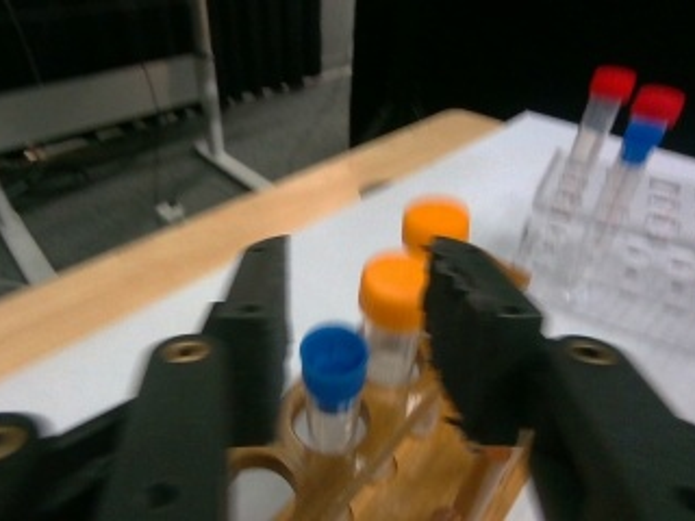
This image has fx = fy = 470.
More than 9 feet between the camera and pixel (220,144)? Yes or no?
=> no
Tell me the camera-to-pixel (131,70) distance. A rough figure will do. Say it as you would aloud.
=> five feet
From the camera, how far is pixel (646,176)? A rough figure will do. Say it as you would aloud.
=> one foot
